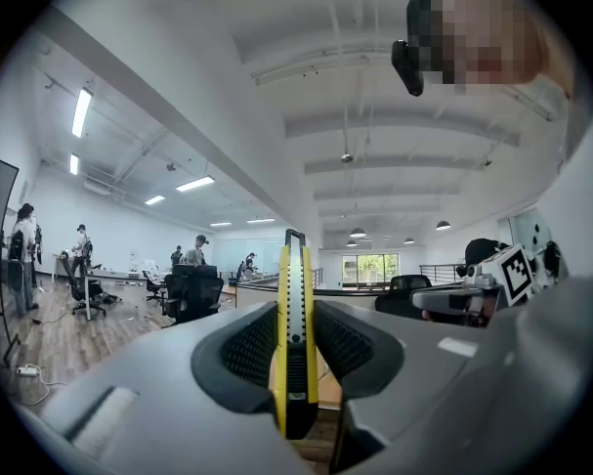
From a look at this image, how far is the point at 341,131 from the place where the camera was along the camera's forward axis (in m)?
2.672

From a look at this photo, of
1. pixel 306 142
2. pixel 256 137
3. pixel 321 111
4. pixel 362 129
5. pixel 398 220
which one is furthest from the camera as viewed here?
pixel 398 220

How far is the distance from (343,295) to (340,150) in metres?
3.435

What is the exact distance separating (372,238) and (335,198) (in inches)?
126.44

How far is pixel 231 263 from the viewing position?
269.31 inches

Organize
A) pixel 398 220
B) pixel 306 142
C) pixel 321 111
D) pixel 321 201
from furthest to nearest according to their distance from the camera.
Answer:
pixel 398 220
pixel 321 201
pixel 306 142
pixel 321 111

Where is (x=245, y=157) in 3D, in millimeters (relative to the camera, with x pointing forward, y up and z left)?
(1451, 875, 560)

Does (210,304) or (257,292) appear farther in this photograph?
(210,304)

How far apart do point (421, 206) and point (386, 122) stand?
533.3cm

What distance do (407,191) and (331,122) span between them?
4.154 metres

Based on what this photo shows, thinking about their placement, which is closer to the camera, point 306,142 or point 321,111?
point 321,111

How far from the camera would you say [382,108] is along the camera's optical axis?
1.950 meters

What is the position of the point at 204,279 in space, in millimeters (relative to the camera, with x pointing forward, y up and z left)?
(1856, -594, 1295)

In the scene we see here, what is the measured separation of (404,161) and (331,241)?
4.982 metres

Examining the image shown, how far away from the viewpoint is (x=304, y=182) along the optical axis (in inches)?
164.78

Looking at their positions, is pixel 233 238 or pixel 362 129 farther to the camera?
pixel 233 238

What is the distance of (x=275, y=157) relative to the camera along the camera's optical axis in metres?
2.178

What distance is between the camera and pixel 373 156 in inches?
132.53

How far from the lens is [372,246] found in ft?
22.409

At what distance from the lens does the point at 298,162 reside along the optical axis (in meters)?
3.577

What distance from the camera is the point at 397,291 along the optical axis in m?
1.009

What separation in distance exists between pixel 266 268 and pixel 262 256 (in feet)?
1.908

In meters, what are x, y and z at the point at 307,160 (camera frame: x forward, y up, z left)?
(3.699, 2.082, -0.290)
